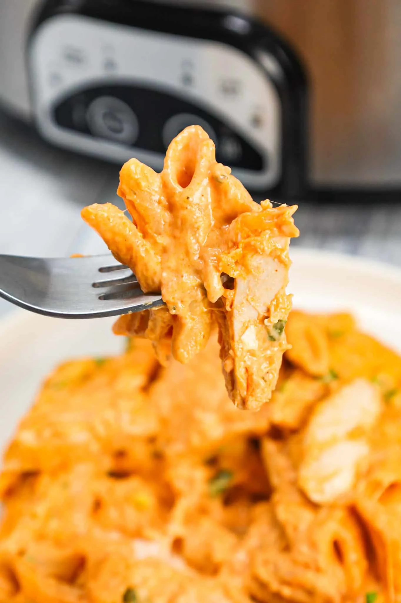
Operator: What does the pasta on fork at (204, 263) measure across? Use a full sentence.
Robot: The pasta on fork at (204, 263) is approximately 5.3 cm in width.
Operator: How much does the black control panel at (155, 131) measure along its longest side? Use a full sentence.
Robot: In real life, the black control panel at (155, 131) is about 8.9 cm long.
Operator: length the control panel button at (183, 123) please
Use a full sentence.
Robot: Physically, the control panel button at (183, 123) is about 1.9 cm in length.
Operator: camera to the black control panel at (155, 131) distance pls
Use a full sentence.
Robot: The black control panel at (155, 131) lies at roughly 43.7 cm from the camera.
